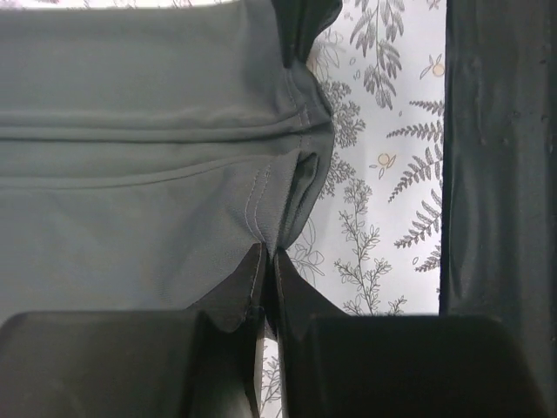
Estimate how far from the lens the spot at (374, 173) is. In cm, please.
about 22.2 cm

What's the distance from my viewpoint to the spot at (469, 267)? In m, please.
about 0.212 m

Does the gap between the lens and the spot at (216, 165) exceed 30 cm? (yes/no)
no

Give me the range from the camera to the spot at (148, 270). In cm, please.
about 22.0 cm

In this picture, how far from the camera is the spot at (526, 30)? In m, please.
about 0.229 m

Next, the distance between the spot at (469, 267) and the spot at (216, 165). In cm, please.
about 17.3 cm

